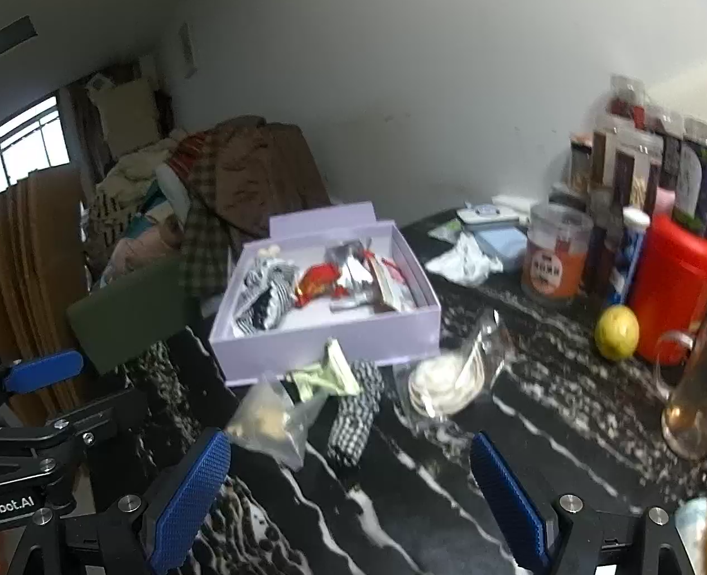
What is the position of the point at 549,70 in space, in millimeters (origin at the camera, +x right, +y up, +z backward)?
(323, 379, -422)

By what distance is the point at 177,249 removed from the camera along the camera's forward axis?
1062 millimetres

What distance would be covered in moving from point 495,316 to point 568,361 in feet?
0.357

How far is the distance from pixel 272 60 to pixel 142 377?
114.4 cm

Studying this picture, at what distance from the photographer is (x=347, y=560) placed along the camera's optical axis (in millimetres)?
173

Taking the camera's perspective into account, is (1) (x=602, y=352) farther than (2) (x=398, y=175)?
No

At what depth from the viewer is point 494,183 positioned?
0.628 meters

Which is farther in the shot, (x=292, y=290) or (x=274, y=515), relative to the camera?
(x=292, y=290)

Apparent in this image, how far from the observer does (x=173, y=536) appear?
6.0cm

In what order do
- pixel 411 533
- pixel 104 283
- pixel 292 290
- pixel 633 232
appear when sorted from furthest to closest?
pixel 104 283, pixel 292 290, pixel 633 232, pixel 411 533

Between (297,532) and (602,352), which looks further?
(602,352)

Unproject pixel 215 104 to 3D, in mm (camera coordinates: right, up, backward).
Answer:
(-736, 1023, -1575)

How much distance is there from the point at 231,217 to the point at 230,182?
0.096 meters

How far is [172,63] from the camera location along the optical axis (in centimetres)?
189.3

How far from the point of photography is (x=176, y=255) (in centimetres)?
103.4

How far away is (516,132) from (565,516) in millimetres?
639

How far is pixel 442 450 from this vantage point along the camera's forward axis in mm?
241

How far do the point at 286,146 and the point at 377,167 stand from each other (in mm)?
285

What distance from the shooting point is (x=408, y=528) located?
189 mm

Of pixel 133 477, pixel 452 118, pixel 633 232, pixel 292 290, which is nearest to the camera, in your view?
pixel 133 477

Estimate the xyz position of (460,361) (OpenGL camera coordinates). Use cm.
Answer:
(9.6, -6.5, -29.2)

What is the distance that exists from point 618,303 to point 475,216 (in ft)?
0.860

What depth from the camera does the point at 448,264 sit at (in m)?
0.480
